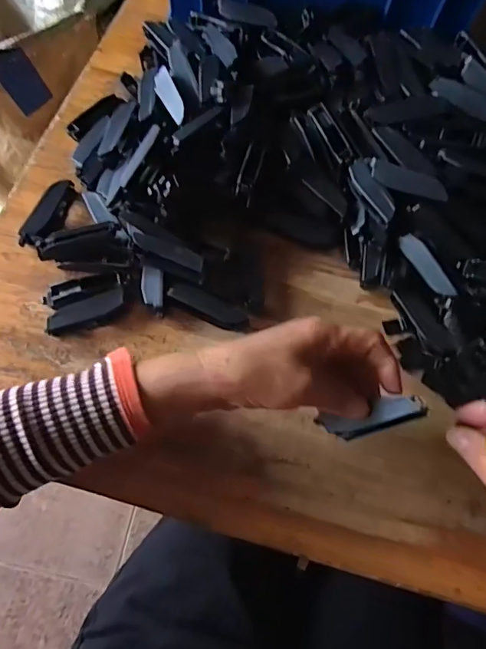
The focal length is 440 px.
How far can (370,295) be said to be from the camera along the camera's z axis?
0.398 m

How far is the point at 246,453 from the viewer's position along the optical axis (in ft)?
1.110

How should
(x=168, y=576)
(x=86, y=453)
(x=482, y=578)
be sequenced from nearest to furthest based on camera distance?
(x=86, y=453), (x=482, y=578), (x=168, y=576)

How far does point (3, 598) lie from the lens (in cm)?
92.2

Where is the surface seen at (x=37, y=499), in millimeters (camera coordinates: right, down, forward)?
(-458, 391, 993)

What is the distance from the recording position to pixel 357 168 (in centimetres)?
39.3

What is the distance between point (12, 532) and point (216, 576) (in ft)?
2.432

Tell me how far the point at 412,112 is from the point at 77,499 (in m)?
0.993

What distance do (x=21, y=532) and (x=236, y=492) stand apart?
0.865 m

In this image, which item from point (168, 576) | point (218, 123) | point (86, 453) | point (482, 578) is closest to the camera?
point (86, 453)

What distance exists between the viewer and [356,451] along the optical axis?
13.71 inches

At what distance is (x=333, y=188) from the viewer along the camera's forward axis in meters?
0.397

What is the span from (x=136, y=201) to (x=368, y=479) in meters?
0.296

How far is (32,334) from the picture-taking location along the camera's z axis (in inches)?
14.63

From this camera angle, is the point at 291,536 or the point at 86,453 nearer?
the point at 86,453

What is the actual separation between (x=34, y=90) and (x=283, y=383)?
62.1 cm

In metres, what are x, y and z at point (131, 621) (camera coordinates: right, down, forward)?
(-0.103, 0.275, 0.411)

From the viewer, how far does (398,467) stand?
1.134 feet

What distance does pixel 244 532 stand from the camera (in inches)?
12.82

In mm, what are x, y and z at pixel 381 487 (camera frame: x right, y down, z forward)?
(105, 124, 337)

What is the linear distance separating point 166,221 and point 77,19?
1.699ft

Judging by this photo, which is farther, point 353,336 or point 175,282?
point 175,282

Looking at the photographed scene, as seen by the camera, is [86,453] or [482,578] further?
[482,578]
